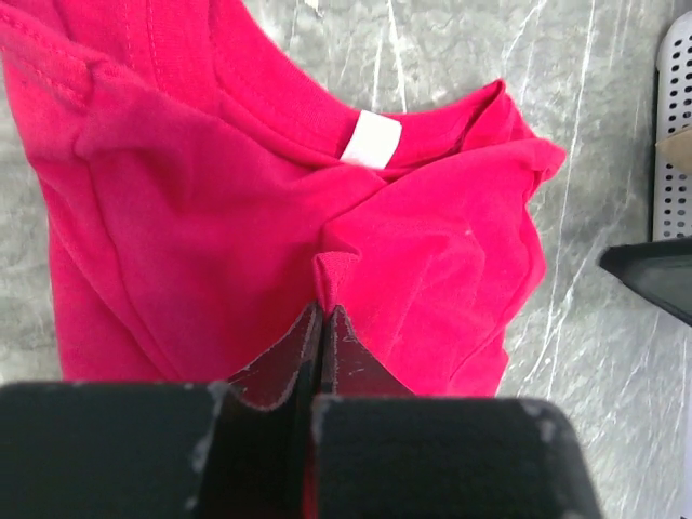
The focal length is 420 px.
**Question:** Is the white label at (371, 148) positioned less than 20cm from the arm's fingertips? Yes or no?
**Answer:** Yes

**Question:** distance from fingertips to the red cloth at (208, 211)? In cm, please. Roughly is fine.
**Answer:** 5cm

